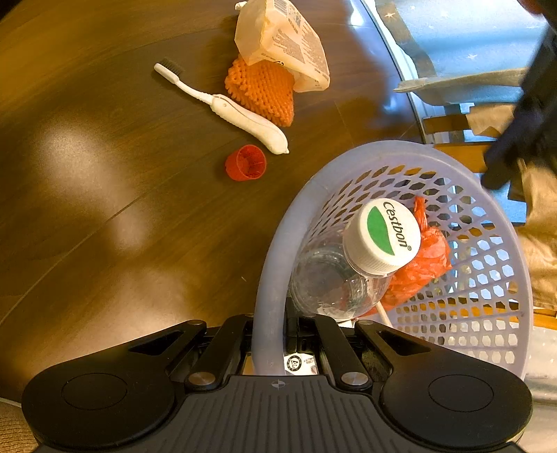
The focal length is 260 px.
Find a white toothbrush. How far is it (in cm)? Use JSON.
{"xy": [236, 115], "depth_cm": 26.5}
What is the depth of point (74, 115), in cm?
16.7
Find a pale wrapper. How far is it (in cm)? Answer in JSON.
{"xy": [282, 38], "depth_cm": 22.2}
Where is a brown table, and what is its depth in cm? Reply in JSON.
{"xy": [104, 208], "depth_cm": 19.9}
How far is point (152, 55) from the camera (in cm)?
20.6
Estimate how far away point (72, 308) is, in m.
0.179
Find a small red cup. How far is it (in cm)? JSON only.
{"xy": [245, 162], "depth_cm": 28.5}
